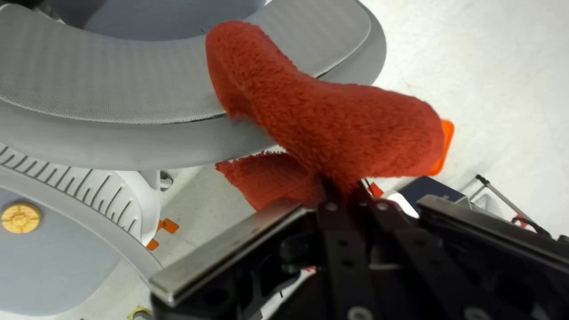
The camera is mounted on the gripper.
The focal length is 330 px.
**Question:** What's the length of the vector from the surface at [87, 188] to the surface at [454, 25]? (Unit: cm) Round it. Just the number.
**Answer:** 152

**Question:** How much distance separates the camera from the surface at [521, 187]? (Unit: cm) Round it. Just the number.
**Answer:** 190

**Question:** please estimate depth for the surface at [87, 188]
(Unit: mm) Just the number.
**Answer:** 645

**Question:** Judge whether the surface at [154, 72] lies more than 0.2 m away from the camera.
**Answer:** yes

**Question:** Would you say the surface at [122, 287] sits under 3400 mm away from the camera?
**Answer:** yes

